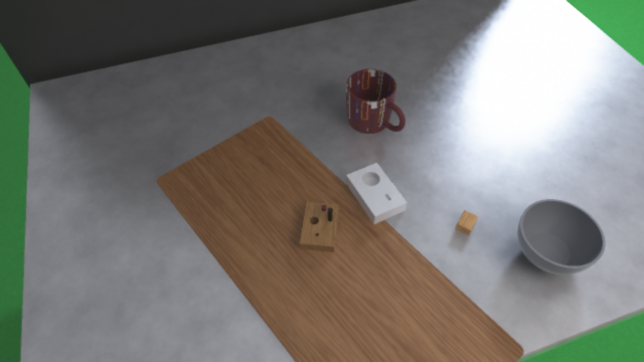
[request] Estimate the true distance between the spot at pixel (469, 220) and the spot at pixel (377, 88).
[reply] 28 centimetres
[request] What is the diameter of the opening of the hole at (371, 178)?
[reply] 3 centimetres
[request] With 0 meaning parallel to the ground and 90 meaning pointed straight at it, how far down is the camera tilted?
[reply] 52°
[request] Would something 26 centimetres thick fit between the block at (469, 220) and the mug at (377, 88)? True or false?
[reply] false
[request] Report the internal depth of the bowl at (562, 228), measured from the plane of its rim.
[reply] 5 centimetres
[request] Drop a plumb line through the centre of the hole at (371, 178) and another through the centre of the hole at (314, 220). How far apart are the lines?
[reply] 11 centimetres
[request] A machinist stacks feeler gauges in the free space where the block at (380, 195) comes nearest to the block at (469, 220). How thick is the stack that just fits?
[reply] 8 centimetres
